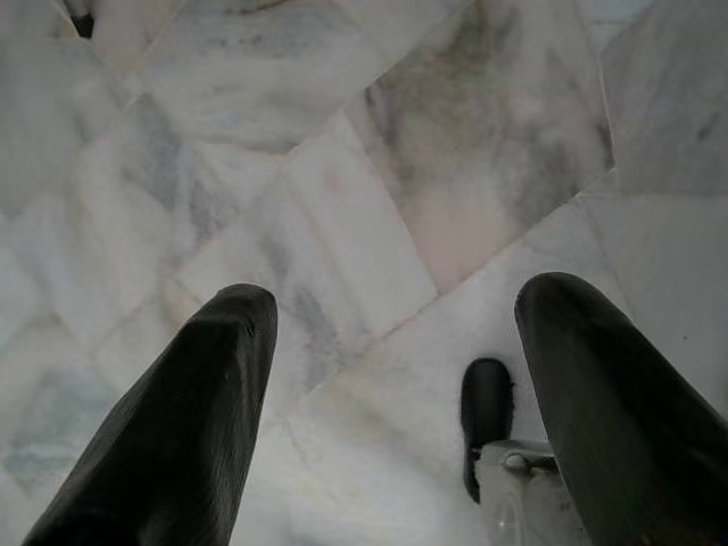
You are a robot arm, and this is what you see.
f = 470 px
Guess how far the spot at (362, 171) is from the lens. 67.8 cm
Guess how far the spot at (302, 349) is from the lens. 69.0 cm
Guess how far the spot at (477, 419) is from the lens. 61.5 cm
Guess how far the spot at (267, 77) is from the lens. 70.6 cm
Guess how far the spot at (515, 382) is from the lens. 63.9 cm
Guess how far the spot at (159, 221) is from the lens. 73.6 cm
